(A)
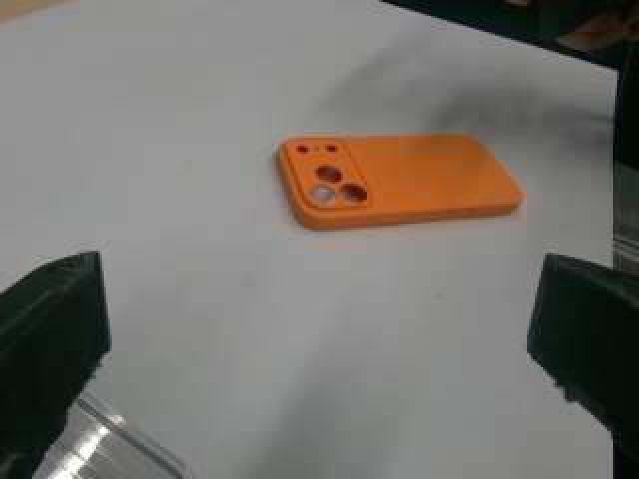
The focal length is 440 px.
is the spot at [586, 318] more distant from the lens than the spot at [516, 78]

no

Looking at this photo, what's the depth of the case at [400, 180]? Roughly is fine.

0.27 meters

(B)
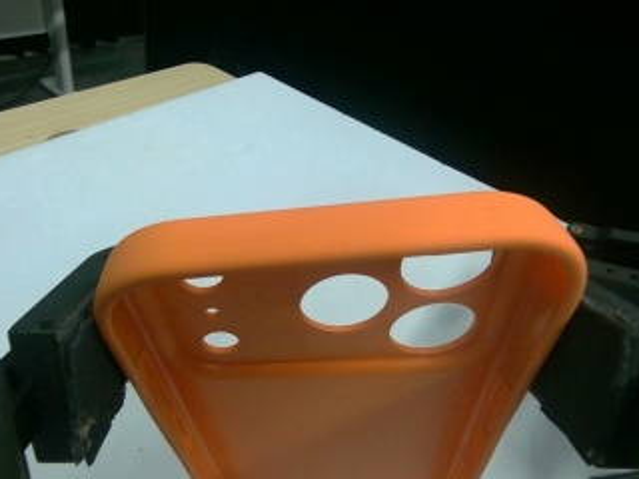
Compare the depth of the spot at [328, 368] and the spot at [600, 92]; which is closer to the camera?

the spot at [328, 368]

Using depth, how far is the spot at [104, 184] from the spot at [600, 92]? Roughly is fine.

0.75 meters

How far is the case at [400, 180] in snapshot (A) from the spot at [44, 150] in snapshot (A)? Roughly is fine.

0.22 meters

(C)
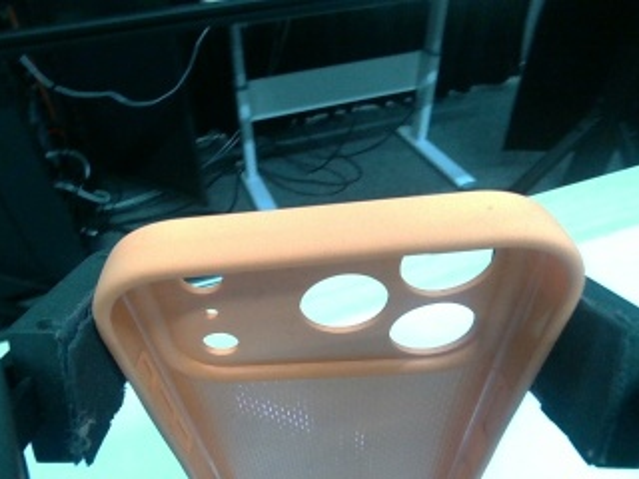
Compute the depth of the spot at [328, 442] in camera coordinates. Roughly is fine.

0.11 meters

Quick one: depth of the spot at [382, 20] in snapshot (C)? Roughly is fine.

1.63 meters

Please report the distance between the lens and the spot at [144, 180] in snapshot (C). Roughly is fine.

1.44 meters

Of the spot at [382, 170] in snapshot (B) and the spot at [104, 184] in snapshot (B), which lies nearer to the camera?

the spot at [104, 184] in snapshot (B)

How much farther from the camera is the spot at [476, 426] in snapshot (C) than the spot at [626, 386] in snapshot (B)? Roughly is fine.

0.03 meters

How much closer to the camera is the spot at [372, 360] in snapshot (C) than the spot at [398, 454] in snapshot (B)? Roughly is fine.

0.03 meters

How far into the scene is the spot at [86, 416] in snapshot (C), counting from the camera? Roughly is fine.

0.07 meters

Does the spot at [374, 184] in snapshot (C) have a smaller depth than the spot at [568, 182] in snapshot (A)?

no

